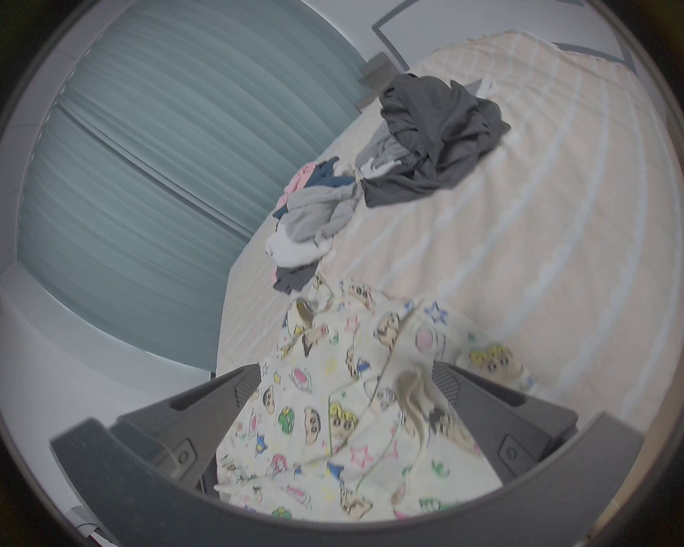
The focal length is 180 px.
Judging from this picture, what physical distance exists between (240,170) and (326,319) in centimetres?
130.0

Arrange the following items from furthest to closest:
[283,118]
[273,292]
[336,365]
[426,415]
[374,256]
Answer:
[283,118]
[273,292]
[374,256]
[336,365]
[426,415]

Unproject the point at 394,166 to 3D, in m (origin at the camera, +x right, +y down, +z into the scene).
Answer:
(0.108, -0.221, 0.339)

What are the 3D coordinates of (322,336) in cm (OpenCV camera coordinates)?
(-3.0, 9.7, 27.9)

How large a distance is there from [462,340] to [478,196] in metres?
0.20

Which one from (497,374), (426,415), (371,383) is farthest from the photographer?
(371,383)

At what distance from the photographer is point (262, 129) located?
3.266 ft

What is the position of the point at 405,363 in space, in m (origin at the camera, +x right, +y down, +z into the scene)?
(0.068, 0.094, 0.180)

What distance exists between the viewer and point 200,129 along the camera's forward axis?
810 mm

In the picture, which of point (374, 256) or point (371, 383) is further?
point (374, 256)

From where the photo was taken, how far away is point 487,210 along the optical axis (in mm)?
195

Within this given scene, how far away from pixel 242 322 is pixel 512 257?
27.87 inches

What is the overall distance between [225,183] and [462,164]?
137.9cm

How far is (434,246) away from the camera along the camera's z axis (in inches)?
9.17

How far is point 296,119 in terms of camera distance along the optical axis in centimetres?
105.4

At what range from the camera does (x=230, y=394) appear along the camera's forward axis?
6.2cm

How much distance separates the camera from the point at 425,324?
0.635ft

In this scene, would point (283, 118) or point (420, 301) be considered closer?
point (420, 301)

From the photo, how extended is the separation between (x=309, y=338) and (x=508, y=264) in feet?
0.95

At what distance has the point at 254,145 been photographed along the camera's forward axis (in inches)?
40.63

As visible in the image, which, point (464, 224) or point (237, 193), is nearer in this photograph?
point (464, 224)

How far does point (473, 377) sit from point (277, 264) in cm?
42.2

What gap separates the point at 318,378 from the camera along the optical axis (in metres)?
0.24
